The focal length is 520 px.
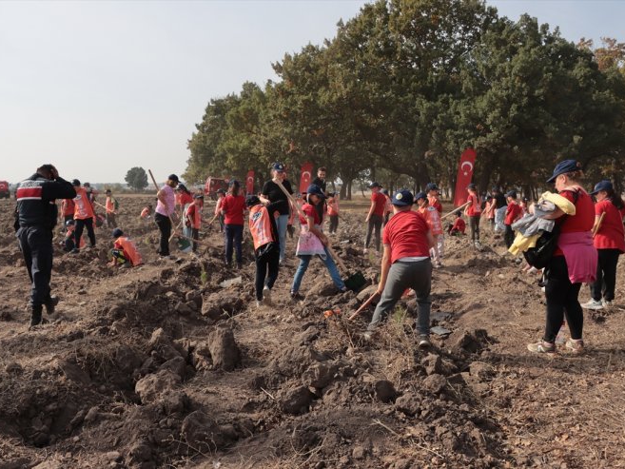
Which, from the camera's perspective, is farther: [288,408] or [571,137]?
[571,137]

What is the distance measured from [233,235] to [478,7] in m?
24.9

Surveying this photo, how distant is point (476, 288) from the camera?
794 centimetres

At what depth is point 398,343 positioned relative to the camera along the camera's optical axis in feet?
15.5

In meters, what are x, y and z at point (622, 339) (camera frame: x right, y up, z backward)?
(3.14, -1.06, -5.16)

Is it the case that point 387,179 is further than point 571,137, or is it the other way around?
point 387,179

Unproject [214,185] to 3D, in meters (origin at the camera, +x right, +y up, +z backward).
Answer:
(-9.40, 4.66, -50.05)

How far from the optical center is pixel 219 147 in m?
48.2

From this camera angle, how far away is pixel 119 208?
33.8 meters

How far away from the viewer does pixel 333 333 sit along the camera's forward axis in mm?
5199

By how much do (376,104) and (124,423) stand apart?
25370mm

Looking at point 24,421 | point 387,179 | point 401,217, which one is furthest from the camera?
point 387,179

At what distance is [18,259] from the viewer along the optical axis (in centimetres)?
1130

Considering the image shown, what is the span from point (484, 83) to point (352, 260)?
1959cm

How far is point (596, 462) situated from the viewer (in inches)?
118

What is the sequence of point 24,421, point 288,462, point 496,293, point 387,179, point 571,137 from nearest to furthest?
point 288,462 → point 24,421 → point 496,293 → point 571,137 → point 387,179

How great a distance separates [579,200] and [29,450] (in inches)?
181

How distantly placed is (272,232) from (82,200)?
234 inches

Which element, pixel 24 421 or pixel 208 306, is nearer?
pixel 24 421

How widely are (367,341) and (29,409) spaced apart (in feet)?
9.30

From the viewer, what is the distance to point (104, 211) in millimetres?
26700

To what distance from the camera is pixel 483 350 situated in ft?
16.4

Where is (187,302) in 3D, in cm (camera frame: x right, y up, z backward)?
(-161, -89, -676)
